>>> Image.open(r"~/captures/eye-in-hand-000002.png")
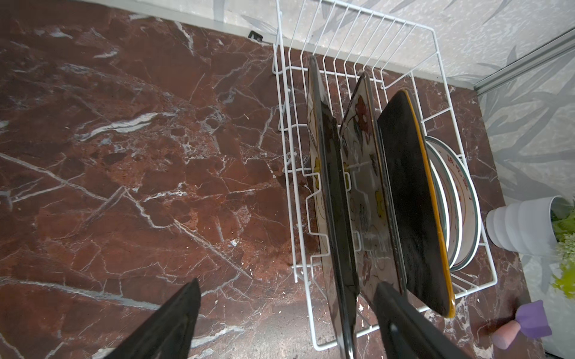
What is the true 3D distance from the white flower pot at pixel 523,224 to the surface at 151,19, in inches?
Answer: 32.8 inches
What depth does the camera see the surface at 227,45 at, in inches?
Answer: 14.9 inches
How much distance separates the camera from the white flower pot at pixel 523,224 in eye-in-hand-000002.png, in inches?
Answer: 17.5 inches
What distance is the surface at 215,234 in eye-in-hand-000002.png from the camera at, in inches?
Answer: 12.0 inches
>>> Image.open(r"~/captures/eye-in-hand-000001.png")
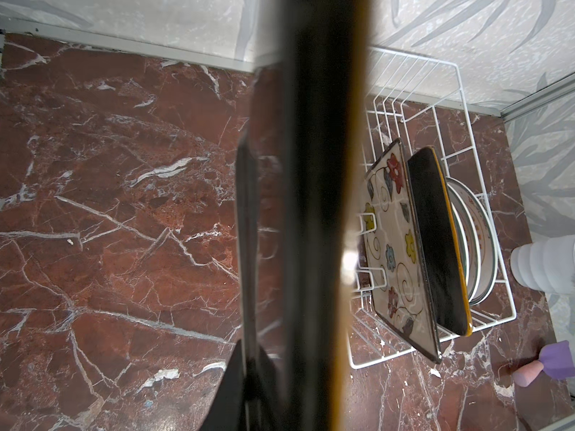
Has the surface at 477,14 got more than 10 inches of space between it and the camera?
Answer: Yes
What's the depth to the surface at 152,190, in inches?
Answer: 14.1 inches
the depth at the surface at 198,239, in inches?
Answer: 14.6 inches
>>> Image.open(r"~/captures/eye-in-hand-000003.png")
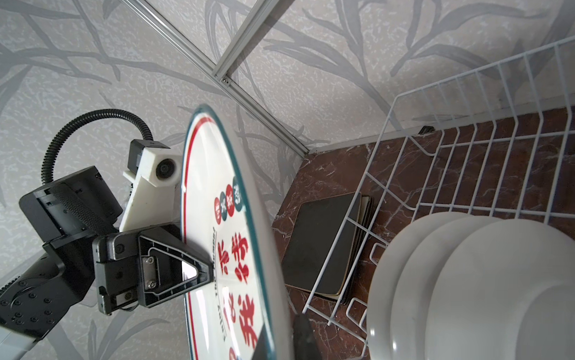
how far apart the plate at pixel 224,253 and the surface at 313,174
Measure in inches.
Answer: 24.7 inches
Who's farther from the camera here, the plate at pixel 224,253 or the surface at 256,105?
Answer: The surface at 256,105
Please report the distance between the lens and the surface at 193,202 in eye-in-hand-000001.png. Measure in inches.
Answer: 14.8 inches
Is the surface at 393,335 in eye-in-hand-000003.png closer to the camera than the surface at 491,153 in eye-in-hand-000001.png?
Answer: Yes
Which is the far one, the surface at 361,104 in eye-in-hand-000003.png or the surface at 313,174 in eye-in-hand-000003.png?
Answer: The surface at 313,174 in eye-in-hand-000003.png
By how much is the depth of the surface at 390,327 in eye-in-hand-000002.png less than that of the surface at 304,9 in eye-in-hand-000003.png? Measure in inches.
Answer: 15.2 inches
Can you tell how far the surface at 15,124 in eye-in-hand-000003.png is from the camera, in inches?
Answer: 21.2 inches
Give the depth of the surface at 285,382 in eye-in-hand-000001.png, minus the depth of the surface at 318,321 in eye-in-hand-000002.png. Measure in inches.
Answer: -10.2 inches
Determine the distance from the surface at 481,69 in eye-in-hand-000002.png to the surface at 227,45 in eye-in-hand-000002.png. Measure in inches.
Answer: 29.0 inches
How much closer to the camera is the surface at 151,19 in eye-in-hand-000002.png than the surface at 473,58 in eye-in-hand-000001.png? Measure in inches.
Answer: 8.7 inches
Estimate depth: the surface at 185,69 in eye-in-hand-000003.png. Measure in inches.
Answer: 28.7 inches
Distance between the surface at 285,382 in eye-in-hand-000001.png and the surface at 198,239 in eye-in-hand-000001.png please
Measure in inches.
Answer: 12.9 inches
